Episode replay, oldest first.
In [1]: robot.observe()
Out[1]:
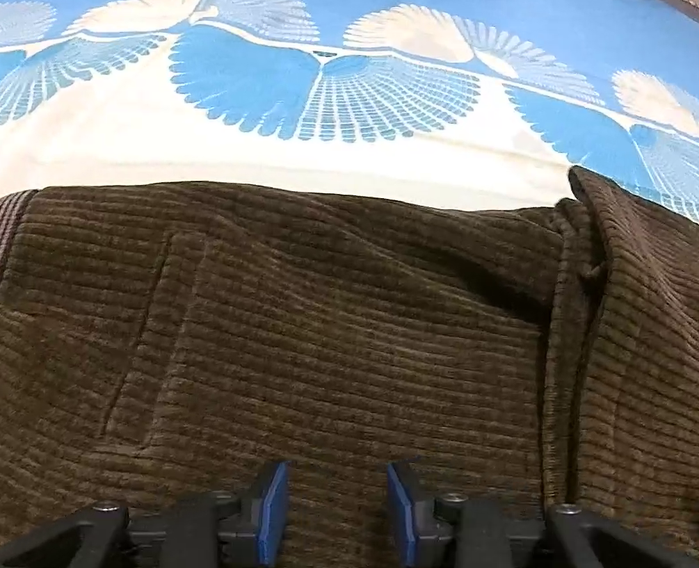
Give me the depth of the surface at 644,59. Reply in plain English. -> Around 638 mm.
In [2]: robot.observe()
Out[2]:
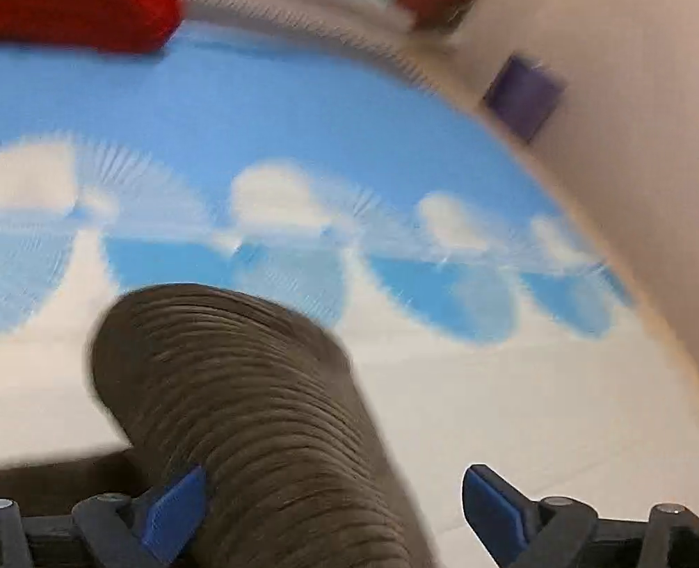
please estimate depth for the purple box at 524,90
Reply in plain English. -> About 1441 mm.
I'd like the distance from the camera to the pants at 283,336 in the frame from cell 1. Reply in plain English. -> Estimated at 190 mm.
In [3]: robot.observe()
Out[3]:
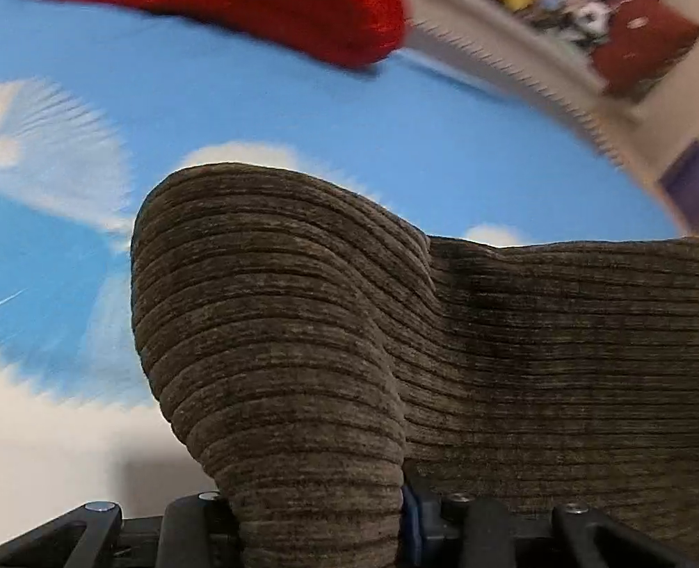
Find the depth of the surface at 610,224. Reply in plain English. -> 900 mm.
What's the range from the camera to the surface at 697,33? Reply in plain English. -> 1139 mm.
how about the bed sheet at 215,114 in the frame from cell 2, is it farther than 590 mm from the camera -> yes
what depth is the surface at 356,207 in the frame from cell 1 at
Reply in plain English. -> About 218 mm.
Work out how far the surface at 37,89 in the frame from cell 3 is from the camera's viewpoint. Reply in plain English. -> Depth: 433 mm.
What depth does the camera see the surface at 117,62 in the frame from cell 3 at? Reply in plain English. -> Roughly 525 mm.
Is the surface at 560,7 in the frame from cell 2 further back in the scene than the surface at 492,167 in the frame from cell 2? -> yes
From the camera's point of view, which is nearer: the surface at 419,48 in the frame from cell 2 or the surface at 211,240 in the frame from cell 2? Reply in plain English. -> Pretty sure it's the surface at 211,240 in the frame from cell 2.
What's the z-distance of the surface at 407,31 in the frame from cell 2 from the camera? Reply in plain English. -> It's 1499 mm away.
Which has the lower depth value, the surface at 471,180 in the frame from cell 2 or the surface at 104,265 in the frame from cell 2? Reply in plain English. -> The surface at 104,265 in the frame from cell 2, I think.
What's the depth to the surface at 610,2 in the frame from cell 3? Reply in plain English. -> The surface at 610,2 in the frame from cell 3 sits about 1428 mm away.
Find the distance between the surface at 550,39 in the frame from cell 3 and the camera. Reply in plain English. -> I'd say 1333 mm.
